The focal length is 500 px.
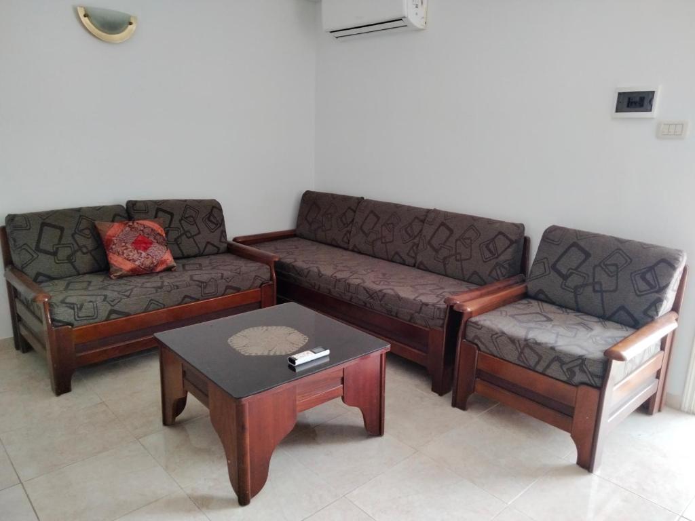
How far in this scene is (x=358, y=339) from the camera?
7.24 ft

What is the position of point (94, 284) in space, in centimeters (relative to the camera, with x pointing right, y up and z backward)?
(-140, -13, -280)

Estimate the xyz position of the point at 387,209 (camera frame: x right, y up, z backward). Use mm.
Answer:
(285, 363, -3629)

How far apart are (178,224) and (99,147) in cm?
67

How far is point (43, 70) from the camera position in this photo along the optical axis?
292 cm

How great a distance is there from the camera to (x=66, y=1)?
9.56 feet

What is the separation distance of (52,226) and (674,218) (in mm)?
3340

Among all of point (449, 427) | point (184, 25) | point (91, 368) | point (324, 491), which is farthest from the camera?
point (184, 25)

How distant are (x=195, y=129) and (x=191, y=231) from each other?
758 mm

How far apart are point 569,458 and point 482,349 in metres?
0.57

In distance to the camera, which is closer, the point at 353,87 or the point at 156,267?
the point at 156,267

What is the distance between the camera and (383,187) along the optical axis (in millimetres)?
3828

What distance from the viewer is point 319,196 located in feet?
13.6

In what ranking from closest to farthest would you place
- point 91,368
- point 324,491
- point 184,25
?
point 324,491 → point 91,368 → point 184,25

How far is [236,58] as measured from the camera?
374 centimetres

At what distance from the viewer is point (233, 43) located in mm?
3701

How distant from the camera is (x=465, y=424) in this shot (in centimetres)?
239

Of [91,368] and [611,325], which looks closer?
[611,325]

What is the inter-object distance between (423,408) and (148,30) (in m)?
2.88

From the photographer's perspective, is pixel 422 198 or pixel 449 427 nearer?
pixel 449 427

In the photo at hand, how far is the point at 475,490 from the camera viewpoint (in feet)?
6.37

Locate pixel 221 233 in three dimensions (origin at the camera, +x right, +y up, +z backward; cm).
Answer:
(-91, 19, -363)

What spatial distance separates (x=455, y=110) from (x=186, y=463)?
256 centimetres
